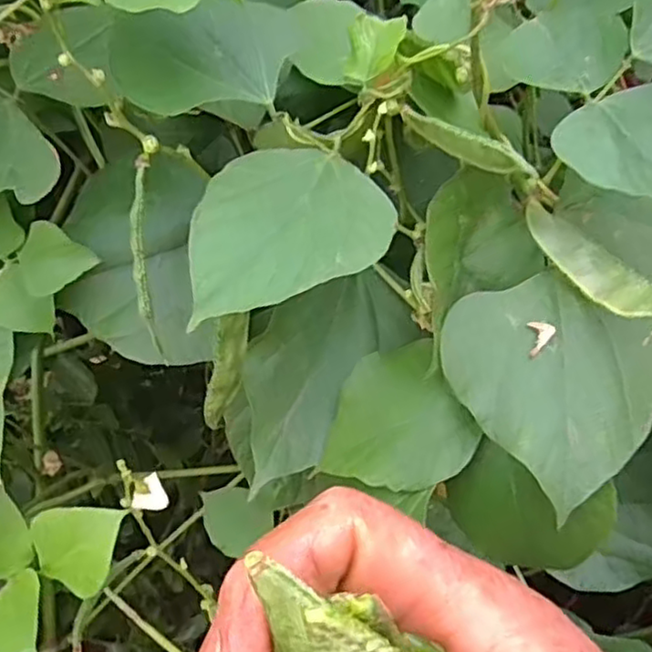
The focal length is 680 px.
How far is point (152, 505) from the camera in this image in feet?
0.932

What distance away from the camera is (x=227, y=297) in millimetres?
194

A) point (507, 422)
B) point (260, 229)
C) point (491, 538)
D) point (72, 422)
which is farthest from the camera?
point (72, 422)

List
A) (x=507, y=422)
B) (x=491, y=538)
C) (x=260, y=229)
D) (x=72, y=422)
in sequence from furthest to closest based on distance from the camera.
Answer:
(x=72, y=422)
(x=491, y=538)
(x=507, y=422)
(x=260, y=229)

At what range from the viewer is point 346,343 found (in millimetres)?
283

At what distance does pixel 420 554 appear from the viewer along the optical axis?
5.41 inches

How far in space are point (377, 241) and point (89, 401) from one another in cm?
33.4

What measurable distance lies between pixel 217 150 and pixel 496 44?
0.125 meters

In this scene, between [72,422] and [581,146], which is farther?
[72,422]

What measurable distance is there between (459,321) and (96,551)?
0.531 ft

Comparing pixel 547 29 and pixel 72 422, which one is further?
pixel 72 422

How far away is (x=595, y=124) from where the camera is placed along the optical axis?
223 millimetres

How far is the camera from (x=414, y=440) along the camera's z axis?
246 mm

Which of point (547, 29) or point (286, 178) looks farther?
point (547, 29)

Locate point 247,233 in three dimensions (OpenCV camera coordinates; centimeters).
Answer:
(-2.3, -2.7, 20.1)

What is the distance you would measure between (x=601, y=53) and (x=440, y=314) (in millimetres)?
105

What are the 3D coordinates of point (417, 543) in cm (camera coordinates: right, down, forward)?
(1.9, 4.5, 13.9)

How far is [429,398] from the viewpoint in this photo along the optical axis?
24.9cm

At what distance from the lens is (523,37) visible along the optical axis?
0.825ft

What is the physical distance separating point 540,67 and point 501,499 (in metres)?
0.154

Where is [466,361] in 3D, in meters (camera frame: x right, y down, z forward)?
(0.049, 0.013, 0.241)

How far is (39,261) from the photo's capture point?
0.263 meters

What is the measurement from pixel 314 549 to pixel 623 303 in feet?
0.472
